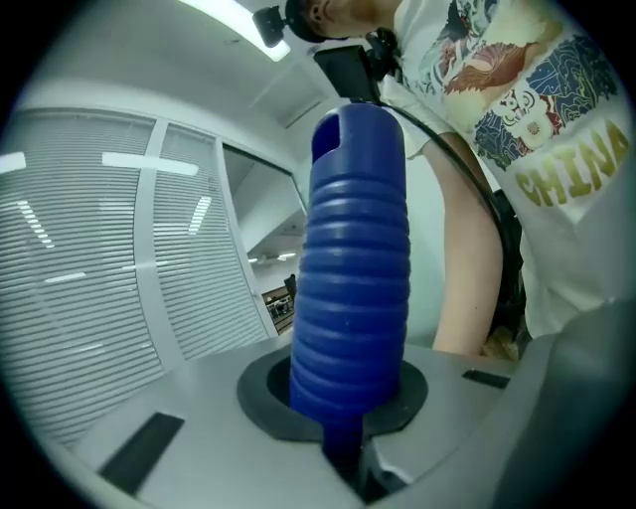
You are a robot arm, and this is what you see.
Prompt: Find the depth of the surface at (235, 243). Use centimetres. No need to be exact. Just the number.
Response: 78

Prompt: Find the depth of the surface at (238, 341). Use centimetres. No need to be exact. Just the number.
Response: 59

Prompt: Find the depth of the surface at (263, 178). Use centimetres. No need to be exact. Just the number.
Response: 270

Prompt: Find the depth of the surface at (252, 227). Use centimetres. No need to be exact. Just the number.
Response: 297

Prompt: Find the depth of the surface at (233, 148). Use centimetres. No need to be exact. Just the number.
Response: 101

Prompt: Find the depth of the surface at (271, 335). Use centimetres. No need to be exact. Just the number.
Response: 73

